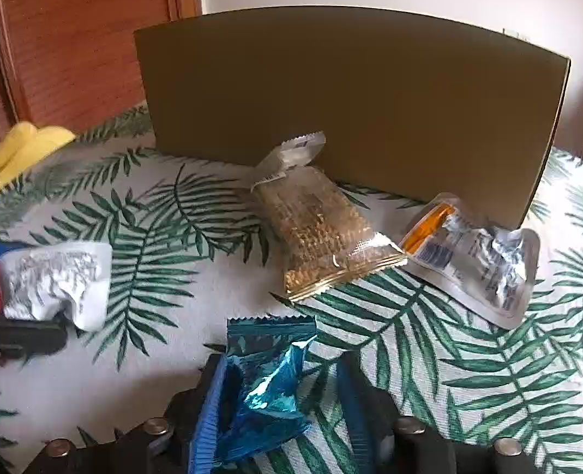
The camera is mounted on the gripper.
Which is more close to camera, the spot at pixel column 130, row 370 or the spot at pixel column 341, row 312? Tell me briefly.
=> Looks like the spot at pixel column 130, row 370.
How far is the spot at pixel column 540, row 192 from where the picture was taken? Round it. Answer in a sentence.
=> That's 24 centimeters.
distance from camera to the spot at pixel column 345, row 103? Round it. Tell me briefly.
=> 19 centimeters.
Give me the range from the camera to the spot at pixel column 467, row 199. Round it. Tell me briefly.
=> 20 centimeters, roughly.
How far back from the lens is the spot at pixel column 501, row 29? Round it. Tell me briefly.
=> 134 centimeters.
